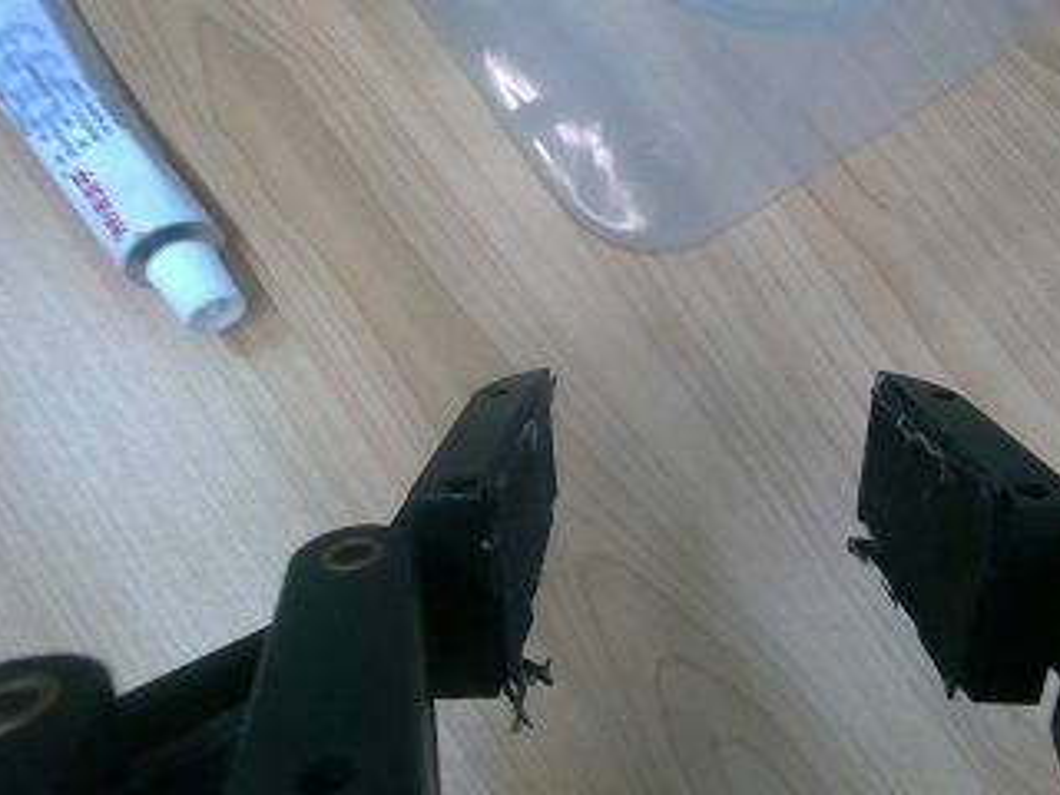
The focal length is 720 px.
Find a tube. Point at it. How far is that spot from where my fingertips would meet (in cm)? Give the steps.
Where the fingertips would meet: at (694, 452), depth ≈ 11.2 cm
Tube: at (21, 41), depth ≈ 16.7 cm
Forward = object depth - fingertip depth = 16.7 - 11.2 = 5.5 cm
Right of the fingertips ≈ -15.2 cm
Down from the fingertips ≈ -9.2 cm
Total distance = sqrt(forward^2 + right^2 + down^2) = sqrt(5.5^2 + (-15.2)^2 + (-9.2)^2) = 18.6 cm
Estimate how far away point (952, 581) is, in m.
0.08
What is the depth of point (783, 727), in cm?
17.0
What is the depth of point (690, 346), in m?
0.19
